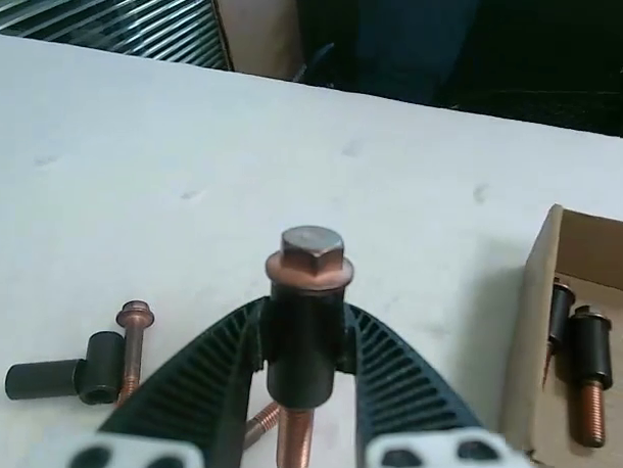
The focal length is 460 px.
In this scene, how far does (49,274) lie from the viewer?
312mm

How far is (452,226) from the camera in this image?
333 mm

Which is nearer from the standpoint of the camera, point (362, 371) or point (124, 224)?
point (362, 371)

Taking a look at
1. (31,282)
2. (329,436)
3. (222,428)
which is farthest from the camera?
(31,282)

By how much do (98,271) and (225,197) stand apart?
0.104 meters

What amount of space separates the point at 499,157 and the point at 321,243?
1.085ft

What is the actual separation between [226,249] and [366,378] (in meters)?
0.232

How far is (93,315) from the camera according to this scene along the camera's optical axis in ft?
0.939

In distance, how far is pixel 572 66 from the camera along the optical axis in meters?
0.790

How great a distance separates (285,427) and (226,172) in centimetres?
28.0

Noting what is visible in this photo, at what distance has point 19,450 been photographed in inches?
9.07

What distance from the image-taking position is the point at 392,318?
27.6cm

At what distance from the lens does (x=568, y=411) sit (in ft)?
0.780

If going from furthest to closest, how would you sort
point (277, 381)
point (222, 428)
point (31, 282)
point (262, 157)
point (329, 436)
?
point (262, 157) → point (31, 282) → point (329, 436) → point (277, 381) → point (222, 428)

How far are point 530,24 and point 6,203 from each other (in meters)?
0.793

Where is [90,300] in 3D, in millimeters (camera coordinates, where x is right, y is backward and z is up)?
(-140, -294, -42)

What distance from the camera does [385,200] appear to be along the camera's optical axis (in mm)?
354

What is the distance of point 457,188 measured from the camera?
1.195ft

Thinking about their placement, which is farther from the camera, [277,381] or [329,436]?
[329,436]

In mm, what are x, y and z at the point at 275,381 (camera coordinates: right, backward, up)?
(-10, -128, -41)

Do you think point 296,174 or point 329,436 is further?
point 296,174

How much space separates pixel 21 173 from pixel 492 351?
390 mm

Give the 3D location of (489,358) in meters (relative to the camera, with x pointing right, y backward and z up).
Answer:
(0.100, -0.256, -0.069)
